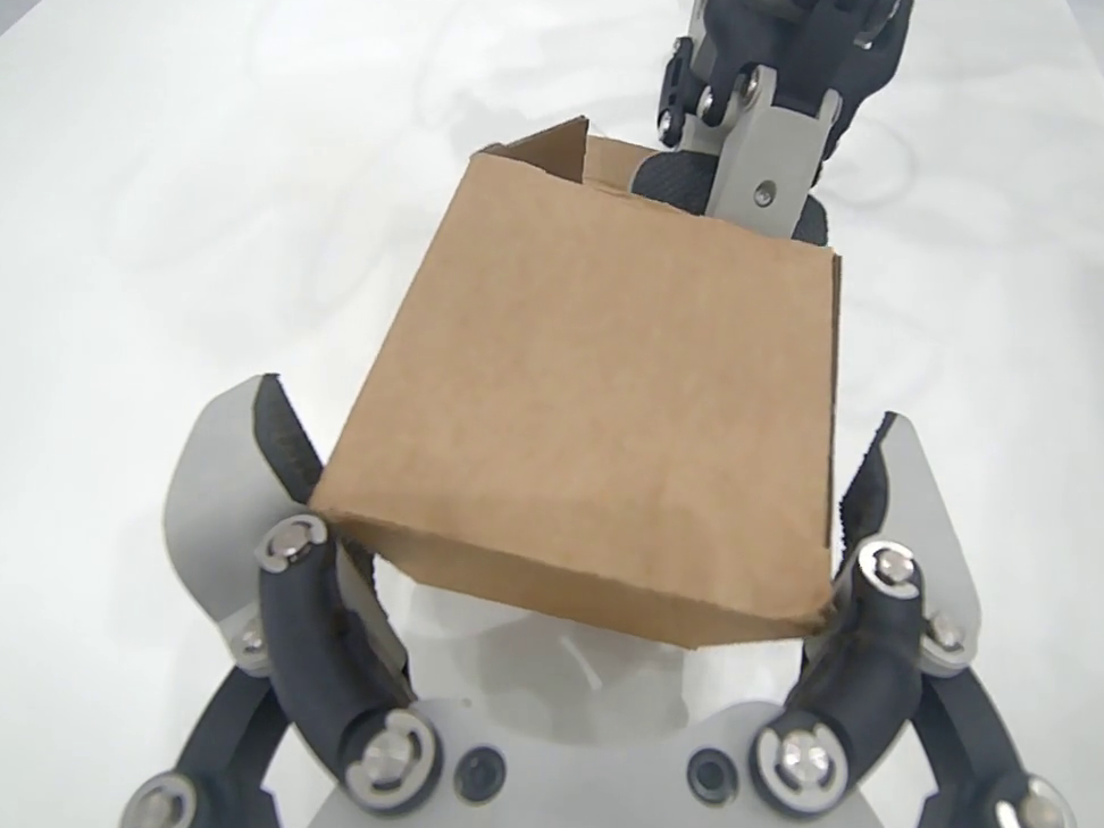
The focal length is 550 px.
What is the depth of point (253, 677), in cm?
7.6
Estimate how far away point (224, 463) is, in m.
0.080
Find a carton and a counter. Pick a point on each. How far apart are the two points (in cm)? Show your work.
Carton: at (601, 420), depth ≈ 9.0 cm
Counter: at (135, 180), depth ≈ 19.9 cm
Difference across the image ≈ 19.9 cm
Depth difference = 19.9 - 9.0 = 10.9 cm
Total distance = sqrt(difference across the image^2 + depth difference^2) = sqrt(19.9^2 + 10.9^2) = 22.7 cm
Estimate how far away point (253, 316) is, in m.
0.180
